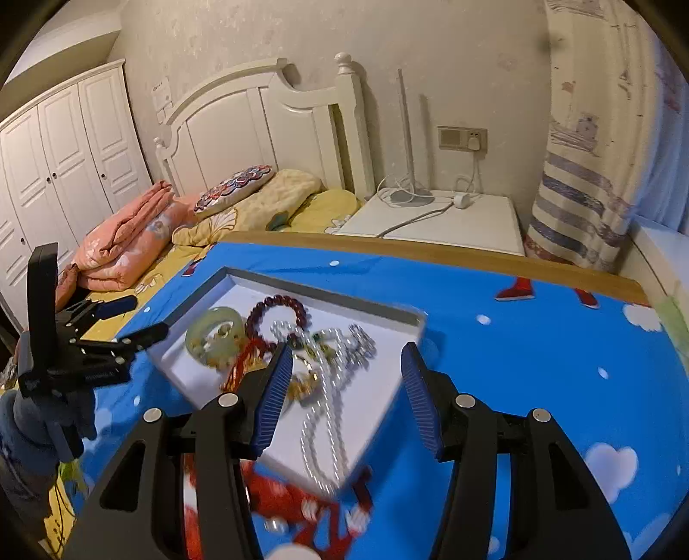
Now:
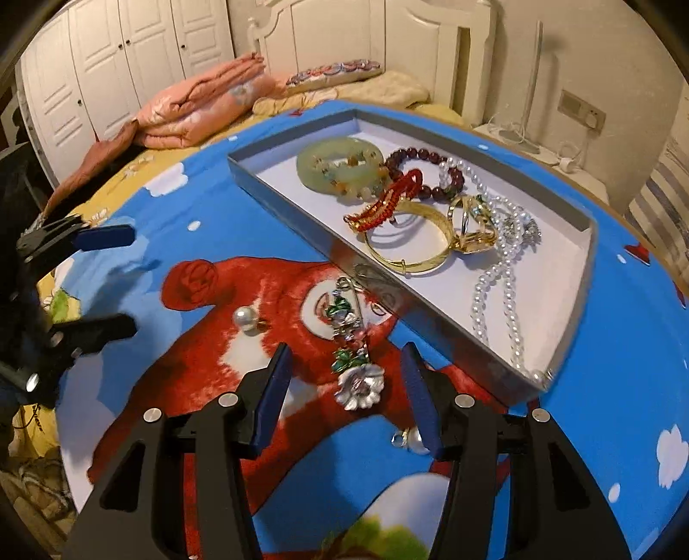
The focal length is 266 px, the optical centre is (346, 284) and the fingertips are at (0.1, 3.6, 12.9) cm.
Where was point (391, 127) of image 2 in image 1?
[253, 279]
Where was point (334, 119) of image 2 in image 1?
[213, 280]
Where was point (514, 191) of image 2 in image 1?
[351, 312]
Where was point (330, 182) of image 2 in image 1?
[206, 360]
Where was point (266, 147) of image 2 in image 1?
[167, 328]
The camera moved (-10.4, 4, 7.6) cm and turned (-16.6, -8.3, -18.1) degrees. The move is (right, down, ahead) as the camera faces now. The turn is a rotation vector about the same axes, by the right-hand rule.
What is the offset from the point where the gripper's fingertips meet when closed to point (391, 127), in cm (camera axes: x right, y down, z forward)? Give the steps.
In image 1: (253, 279)
Lens distortion: too large to triangulate
Depth by eye ≈ 25.8 cm
Right of the camera ≈ 5.0 cm
Down from the camera ≈ -17.7 cm
From the fingertips = (right, down, depth) − fingertips = (5.0, -17.7, 25.8) − (0.1, 3.6, 12.9) = (4.9, -21.3, 12.9) cm
Between the fingers? no
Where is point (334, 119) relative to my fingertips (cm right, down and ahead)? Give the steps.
In image 1: (213, 280)
Lens distortion: too large to triangulate
Depth by eye ≈ 26.8 cm
Right of the camera ≈ -1.4 cm
Down from the camera ≈ -19.4 cm
From the fingertips = (right, down, depth) − fingertips = (-1.4, -19.4, 26.8) − (0.1, 3.6, 12.9) = (-1.5, -23.0, 13.9) cm
Between the fingers? no
